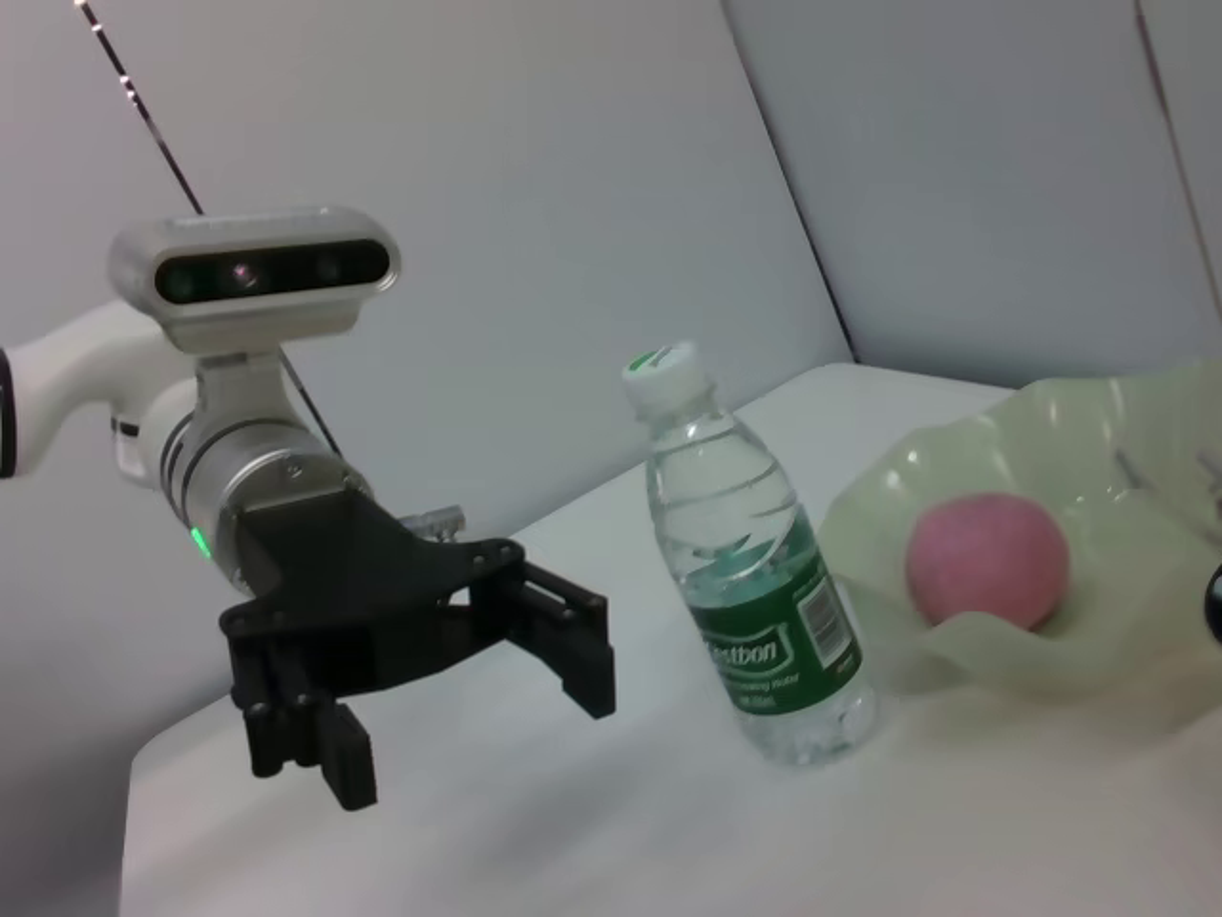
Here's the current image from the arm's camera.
**Question:** Let's figure out how wide the bottle at (755, 572) is.
1: 4.8 inches 2: 2.3 inches
**Answer:** 2: 2.3 inches

**Question:** Quick question, how long is the bottle at (755, 572)?
1: 7.2 inches 2: 3.8 inches 3: 13.6 inches
**Answer:** 1: 7.2 inches

**Question:** What's the camera's distance to the bottle at (755, 572)?
1: 9.1 inches 2: 17.5 inches
**Answer:** 2: 17.5 inches

**Question:** Measure the straight-line distance from the bottle at (755, 572) to the peach at (984, 562).
1: 5.5 inches 2: 3.9 inches
**Answer:** 2: 3.9 inches

